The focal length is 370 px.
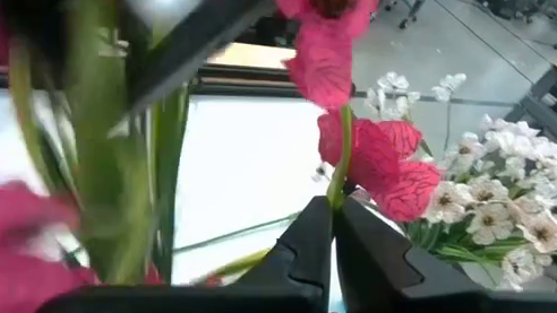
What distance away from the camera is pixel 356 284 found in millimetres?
79

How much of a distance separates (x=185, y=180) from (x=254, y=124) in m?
0.18

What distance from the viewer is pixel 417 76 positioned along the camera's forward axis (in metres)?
3.14

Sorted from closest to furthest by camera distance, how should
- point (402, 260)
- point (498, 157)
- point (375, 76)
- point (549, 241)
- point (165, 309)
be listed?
1. point (165, 309)
2. point (402, 260)
3. point (549, 241)
4. point (498, 157)
5. point (375, 76)

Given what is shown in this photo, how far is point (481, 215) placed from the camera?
263 millimetres

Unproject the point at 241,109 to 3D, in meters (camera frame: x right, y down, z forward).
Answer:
(-0.066, -0.088, 0.671)

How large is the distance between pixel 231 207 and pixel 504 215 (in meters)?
0.35

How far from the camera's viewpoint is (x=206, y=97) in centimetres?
65.5

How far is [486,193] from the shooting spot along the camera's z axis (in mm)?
265

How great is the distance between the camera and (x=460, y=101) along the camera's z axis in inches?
121.58

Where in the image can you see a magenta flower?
[379,170]

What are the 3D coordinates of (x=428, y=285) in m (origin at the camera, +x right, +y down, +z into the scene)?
(0.024, 0.021, 0.057)

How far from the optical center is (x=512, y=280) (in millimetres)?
220

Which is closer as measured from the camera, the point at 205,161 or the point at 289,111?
the point at 205,161

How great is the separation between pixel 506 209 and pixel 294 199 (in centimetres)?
34.8

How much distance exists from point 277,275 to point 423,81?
11.019 feet

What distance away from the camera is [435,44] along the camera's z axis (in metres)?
3.83

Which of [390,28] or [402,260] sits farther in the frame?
[390,28]
